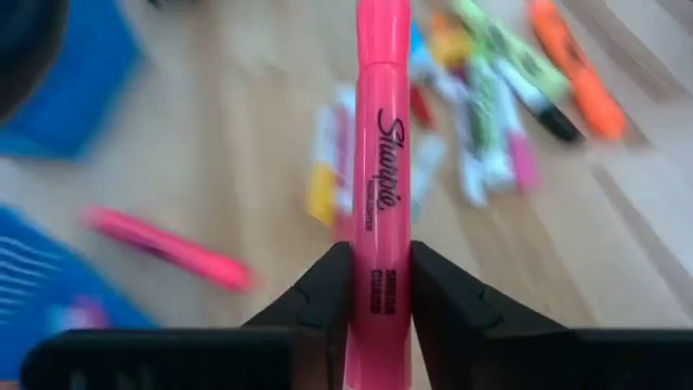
Which of the point at 35,238 and the point at 69,107 is at the greater distance from the camera? The point at 69,107 sits farther back.
Which of the point at 410,257 and the point at 557,194 is at the greater distance from the camera? The point at 557,194 sits farther back.
Which of the point at 305,293 and the point at 520,144 is at the greater distance from the camera? The point at 520,144 sits farther back.
how far apart the point at 557,194 and the point at 410,257 That's roughly 0.163 metres.
Distance of the point at 26,134 from camera < 0.1 metres? No.
How much distance lies between the point at 26,134 and the point at 520,144, point to point? Around 0.325 metres, point to point.
